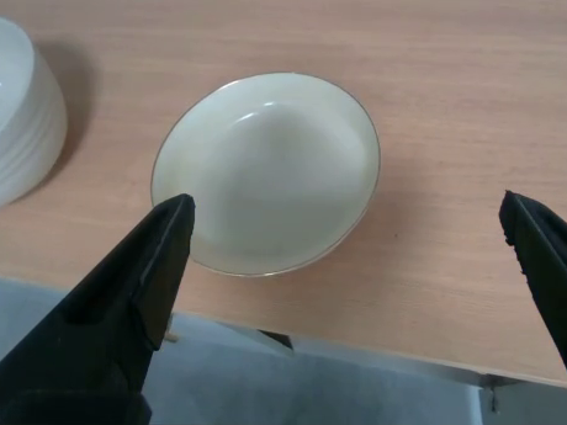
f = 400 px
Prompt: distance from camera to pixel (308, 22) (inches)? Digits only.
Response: 12.2

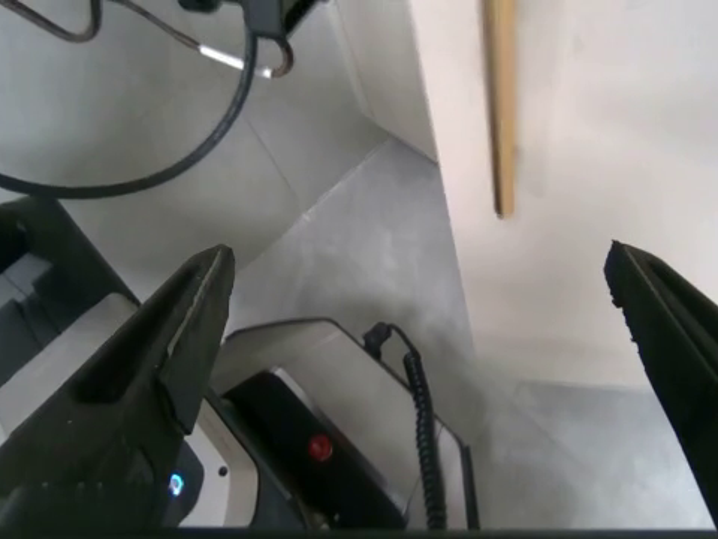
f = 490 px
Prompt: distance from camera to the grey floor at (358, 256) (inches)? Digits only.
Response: 38.6

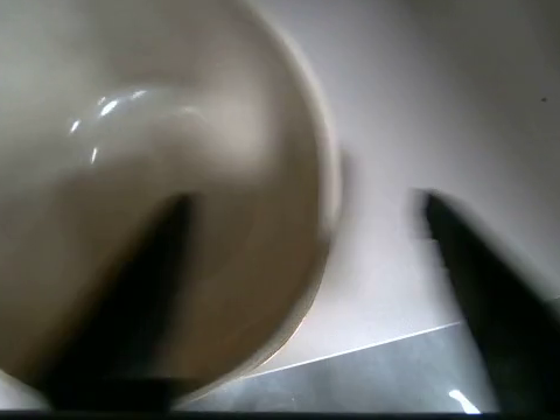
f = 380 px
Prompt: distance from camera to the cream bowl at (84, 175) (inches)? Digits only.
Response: 7.0

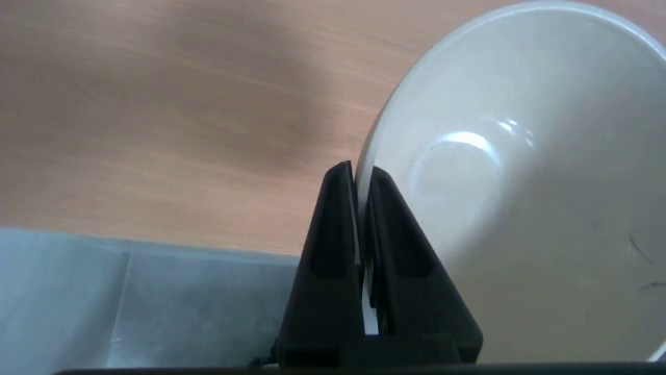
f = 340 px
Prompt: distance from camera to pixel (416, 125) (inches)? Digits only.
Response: 5.7

